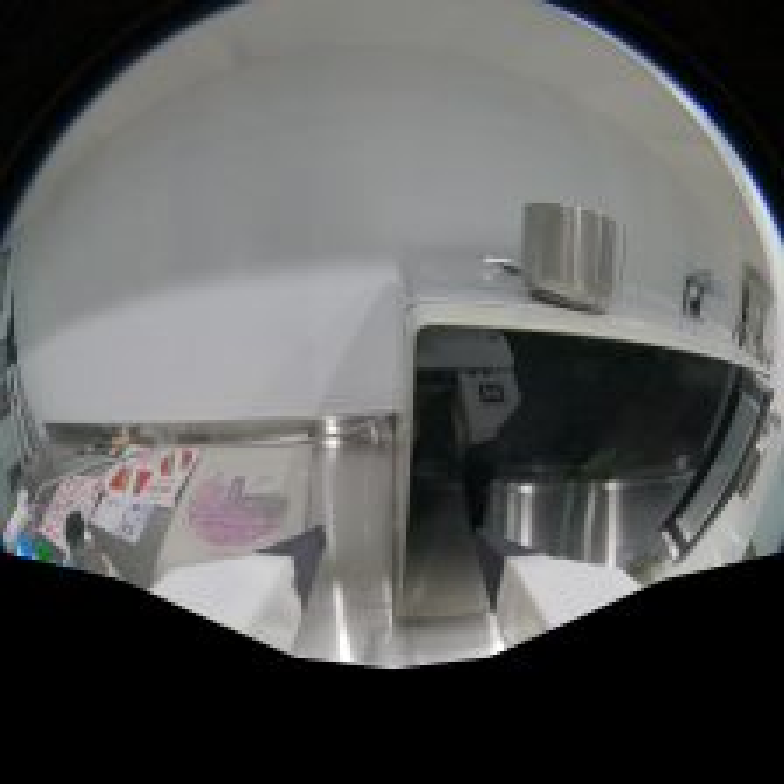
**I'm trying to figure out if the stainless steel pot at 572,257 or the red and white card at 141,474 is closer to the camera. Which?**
Weighing the stainless steel pot at 572,257 against the red and white card at 141,474 for camera distance, the nearer is the stainless steel pot.

